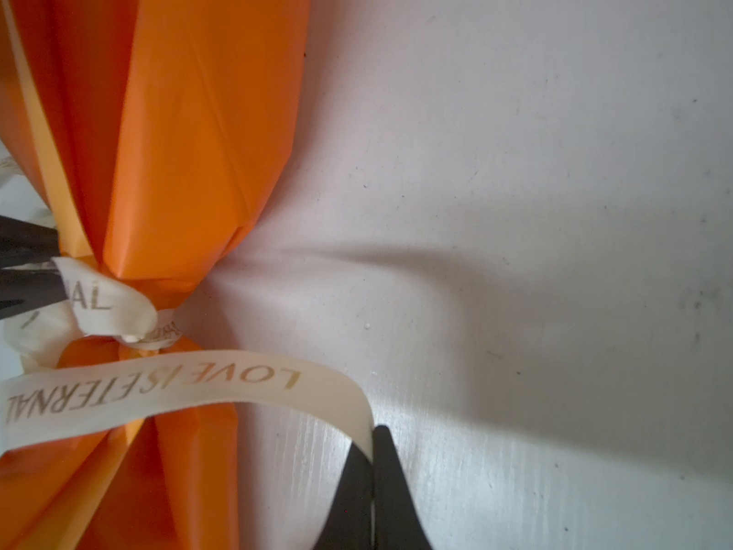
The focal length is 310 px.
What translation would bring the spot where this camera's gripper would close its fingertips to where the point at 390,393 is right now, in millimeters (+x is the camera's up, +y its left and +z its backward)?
(-2, -11, -46)

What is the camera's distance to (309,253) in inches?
5.90

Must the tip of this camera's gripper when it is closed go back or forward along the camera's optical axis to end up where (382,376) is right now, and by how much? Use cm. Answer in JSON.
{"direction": "forward", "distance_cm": 4.7}

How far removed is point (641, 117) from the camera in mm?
118

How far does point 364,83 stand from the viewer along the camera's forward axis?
14.6 cm

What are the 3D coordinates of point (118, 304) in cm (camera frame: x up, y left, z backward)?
(-1.1, 9.6, -12.1)

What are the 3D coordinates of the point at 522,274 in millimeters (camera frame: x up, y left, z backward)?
(0, -65, -128)

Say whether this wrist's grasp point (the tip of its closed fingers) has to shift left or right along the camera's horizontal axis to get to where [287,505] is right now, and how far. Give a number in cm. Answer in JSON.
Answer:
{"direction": "left", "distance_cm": 3.9}

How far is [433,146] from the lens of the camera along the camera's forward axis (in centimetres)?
13.7

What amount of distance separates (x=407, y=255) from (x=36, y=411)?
137mm

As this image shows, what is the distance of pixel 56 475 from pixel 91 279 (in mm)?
68

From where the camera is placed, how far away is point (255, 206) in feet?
0.46

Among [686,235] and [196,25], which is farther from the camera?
[686,235]

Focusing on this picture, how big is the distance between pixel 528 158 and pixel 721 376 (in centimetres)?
10.3

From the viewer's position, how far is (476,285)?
0.13 meters

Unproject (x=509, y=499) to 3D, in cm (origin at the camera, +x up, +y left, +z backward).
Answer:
(-8.7, -5.9, -12.9)

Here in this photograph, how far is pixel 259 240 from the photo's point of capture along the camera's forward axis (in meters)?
0.16

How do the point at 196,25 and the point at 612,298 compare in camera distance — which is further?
the point at 612,298

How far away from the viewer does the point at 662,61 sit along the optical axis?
0.382ft

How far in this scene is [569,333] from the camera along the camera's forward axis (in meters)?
0.12

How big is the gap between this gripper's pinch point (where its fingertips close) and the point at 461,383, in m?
0.06

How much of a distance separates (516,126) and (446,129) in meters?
0.03

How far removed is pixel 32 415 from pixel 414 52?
0.19m

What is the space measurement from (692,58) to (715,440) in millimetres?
135
